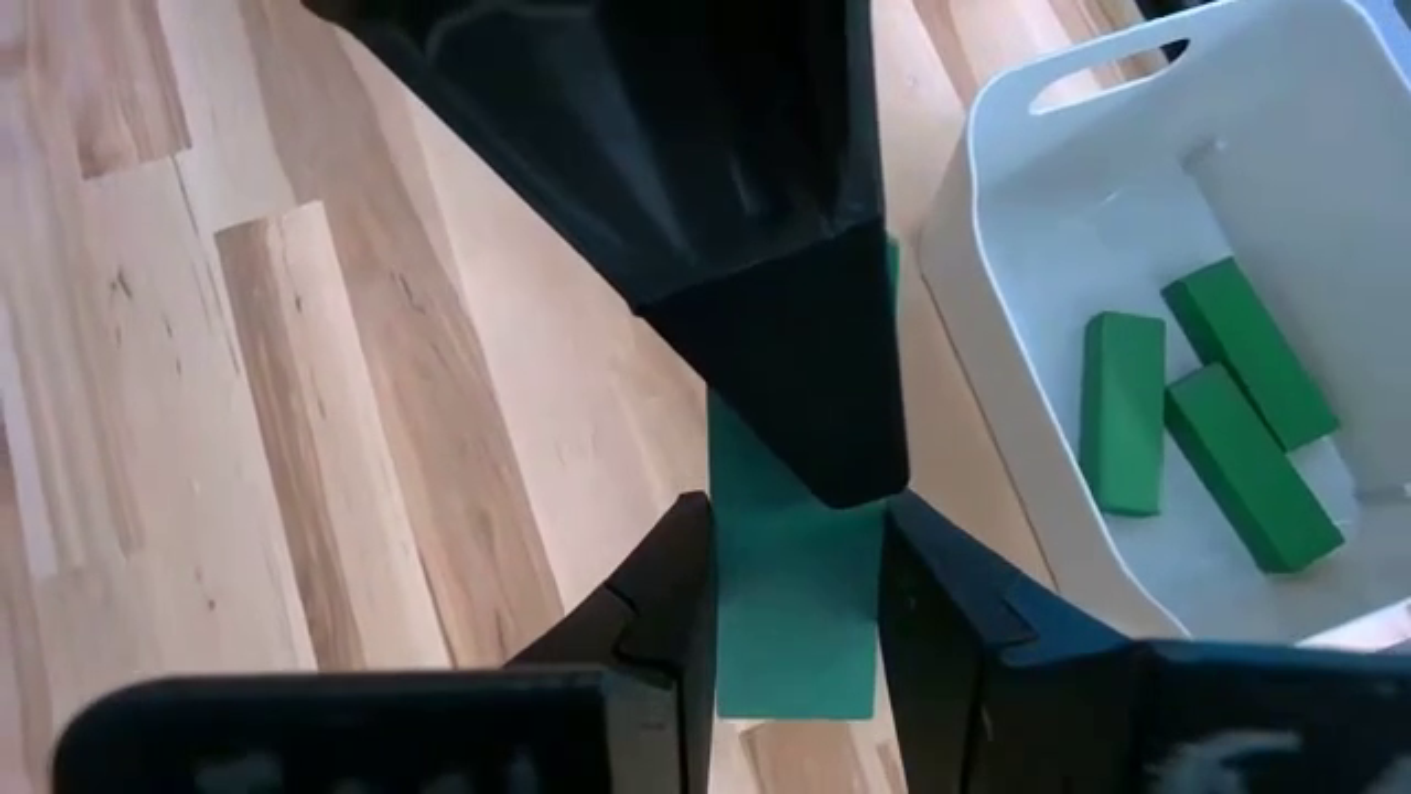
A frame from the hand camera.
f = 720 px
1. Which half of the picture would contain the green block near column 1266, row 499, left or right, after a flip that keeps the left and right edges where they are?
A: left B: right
B
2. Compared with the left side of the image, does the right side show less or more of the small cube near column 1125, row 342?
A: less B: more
B
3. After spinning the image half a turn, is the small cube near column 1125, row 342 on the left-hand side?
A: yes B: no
A
